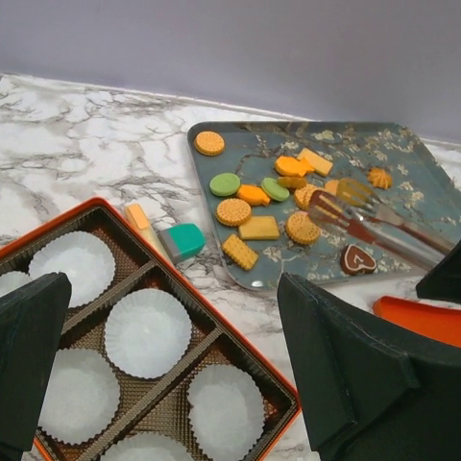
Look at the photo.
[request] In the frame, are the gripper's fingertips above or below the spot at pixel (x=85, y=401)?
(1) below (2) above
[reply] 2
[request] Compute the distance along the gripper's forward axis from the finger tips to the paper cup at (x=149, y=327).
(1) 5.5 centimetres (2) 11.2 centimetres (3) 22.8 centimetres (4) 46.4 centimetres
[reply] 2
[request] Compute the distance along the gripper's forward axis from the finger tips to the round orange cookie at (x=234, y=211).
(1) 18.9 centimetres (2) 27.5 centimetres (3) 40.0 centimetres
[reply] 2
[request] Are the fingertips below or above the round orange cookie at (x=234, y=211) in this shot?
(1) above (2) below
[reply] 2
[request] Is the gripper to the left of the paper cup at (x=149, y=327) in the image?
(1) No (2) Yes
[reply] 1
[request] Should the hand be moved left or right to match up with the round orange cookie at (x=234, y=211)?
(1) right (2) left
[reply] 1
